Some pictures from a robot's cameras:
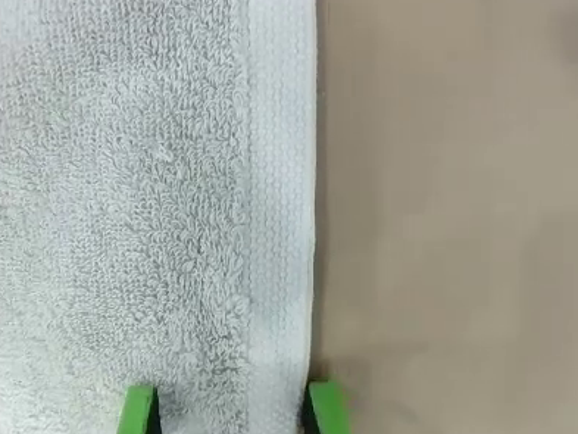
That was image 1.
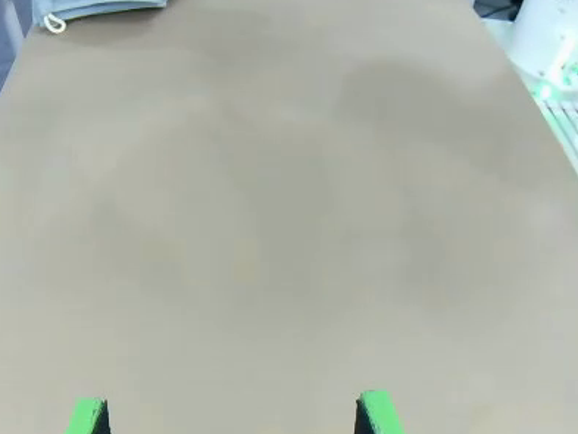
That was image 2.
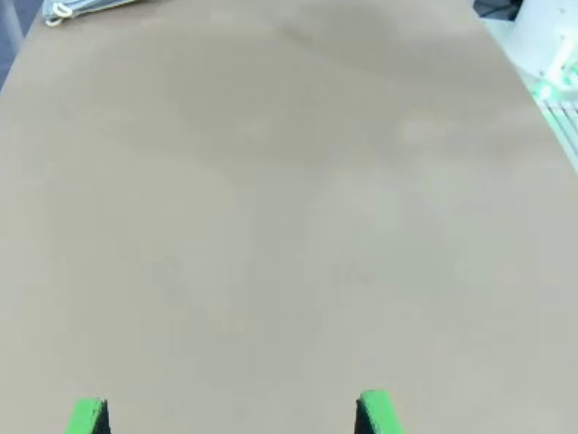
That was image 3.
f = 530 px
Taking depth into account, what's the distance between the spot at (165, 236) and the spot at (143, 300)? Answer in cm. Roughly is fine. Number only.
6

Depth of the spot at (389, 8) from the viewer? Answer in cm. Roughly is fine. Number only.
67

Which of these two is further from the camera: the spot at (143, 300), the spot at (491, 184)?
spot at (491, 184)

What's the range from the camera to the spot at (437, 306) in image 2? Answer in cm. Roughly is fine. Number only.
38

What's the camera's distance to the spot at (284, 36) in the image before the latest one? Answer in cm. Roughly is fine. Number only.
60

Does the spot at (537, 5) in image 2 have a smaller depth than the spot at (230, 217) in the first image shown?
no

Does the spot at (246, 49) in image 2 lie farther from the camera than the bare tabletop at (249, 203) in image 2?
yes

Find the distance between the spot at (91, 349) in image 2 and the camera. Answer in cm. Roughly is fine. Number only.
34

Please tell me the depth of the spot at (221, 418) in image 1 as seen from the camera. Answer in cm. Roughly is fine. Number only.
15

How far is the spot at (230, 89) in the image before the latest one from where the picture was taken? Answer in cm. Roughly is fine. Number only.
53

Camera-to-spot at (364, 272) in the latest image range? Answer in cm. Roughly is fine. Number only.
40

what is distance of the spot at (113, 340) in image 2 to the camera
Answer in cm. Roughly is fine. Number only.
35

